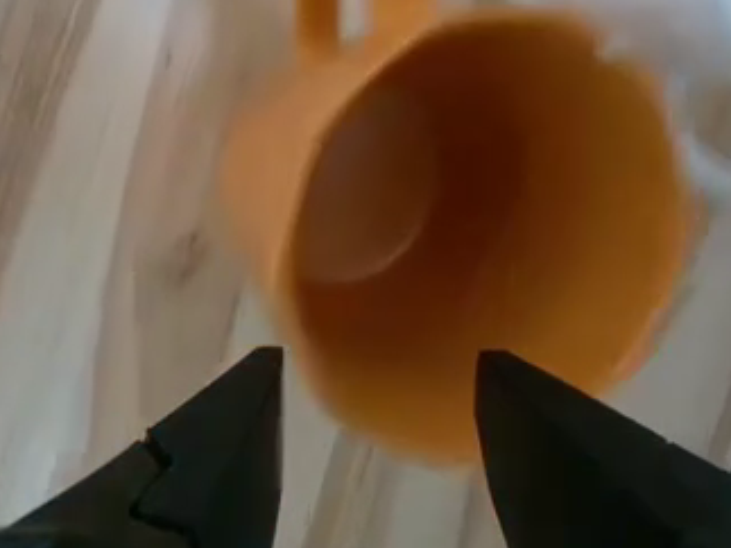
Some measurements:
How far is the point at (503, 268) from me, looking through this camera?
19.7 centimeters
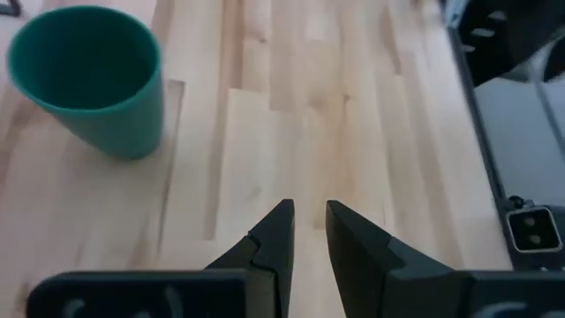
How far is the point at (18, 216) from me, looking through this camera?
21.4 centimeters
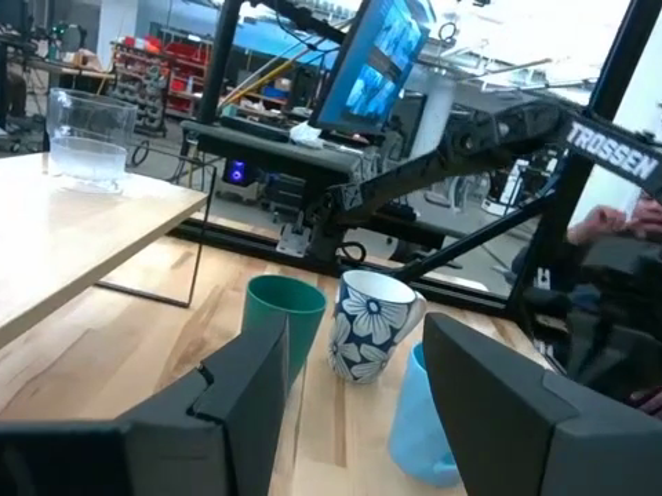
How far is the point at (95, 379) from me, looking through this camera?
37.7 centimeters
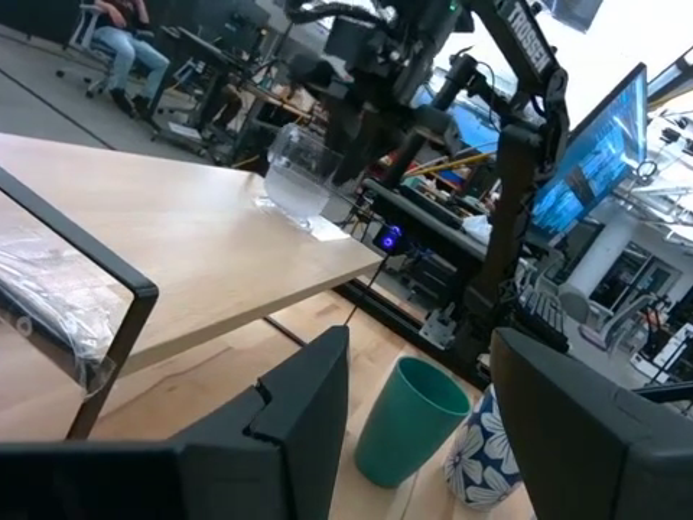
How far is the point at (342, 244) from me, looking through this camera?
51.4 centimeters
